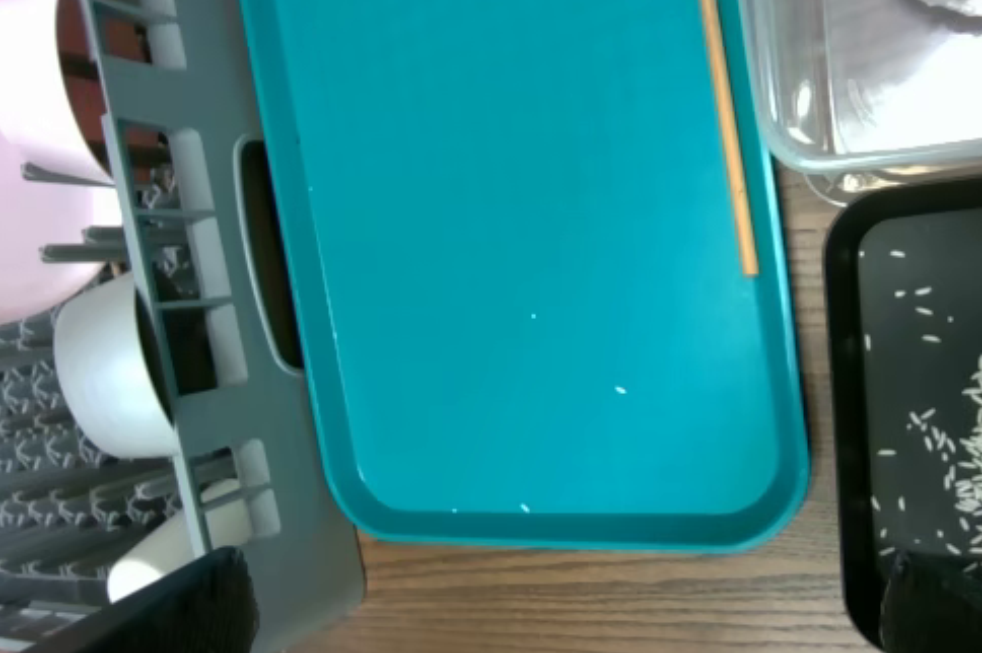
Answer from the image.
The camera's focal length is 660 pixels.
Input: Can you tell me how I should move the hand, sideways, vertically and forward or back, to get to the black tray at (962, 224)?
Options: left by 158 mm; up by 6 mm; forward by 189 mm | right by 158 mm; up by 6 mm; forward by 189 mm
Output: right by 158 mm; up by 6 mm; forward by 189 mm
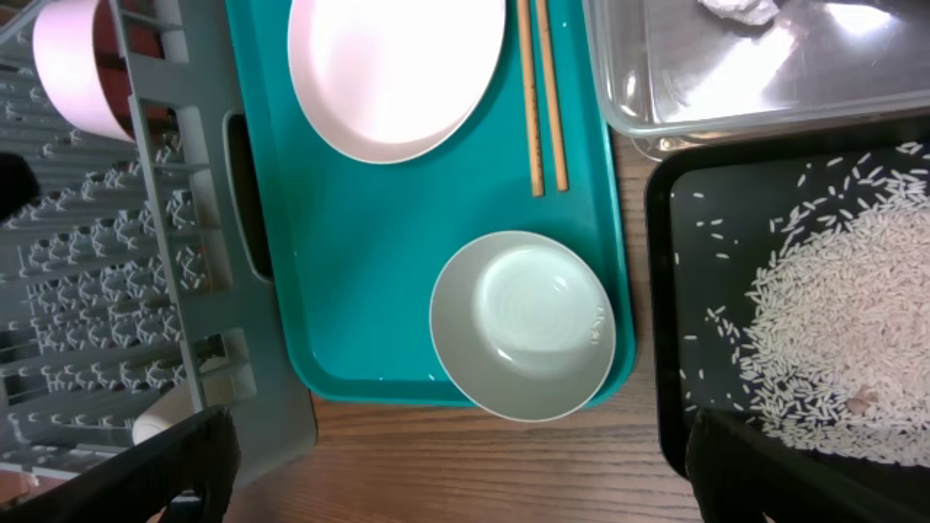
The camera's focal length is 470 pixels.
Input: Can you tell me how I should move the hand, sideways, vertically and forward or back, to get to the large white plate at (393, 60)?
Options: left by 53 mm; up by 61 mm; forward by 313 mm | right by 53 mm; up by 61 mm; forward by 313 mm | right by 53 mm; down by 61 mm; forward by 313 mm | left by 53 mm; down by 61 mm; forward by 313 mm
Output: left by 53 mm; up by 61 mm; forward by 313 mm
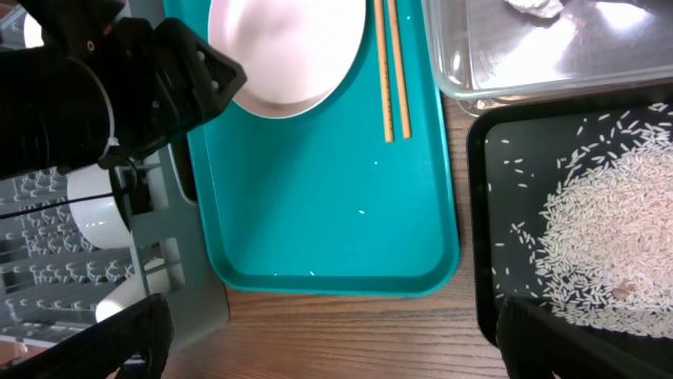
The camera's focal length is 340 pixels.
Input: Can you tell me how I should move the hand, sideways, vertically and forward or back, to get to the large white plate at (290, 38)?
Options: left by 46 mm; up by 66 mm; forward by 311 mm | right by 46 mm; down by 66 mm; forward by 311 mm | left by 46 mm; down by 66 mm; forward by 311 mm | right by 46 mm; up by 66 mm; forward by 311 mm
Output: left by 46 mm; up by 66 mm; forward by 311 mm
